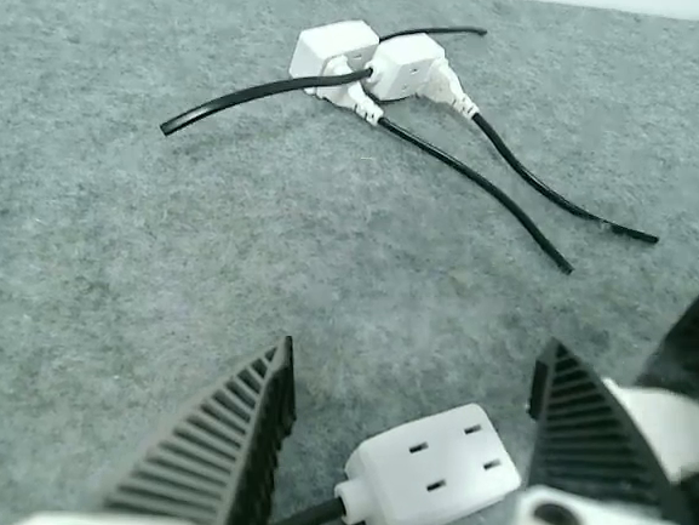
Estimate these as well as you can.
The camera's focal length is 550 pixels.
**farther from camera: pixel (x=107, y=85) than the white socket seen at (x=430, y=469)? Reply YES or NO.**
YES

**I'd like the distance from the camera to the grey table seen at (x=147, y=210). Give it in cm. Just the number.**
22.8

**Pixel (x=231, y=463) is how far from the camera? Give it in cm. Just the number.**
8.5

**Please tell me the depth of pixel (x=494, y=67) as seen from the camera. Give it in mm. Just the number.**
391

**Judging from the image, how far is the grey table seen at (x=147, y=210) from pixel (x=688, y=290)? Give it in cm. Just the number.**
27.4

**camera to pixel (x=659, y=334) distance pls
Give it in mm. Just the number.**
264

